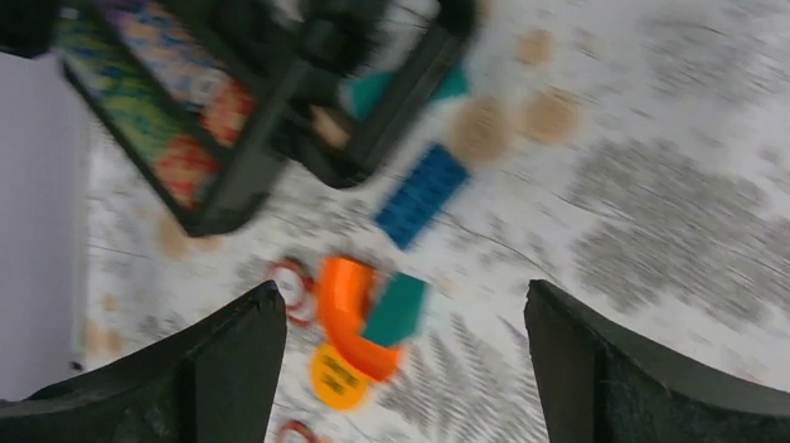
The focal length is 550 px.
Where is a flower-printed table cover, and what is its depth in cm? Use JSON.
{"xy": [727, 213], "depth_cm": 25.9}
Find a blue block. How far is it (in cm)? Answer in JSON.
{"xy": [437, 176], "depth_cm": 32.0}
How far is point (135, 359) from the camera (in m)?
0.093
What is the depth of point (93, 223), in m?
0.507
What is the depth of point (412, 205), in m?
0.331
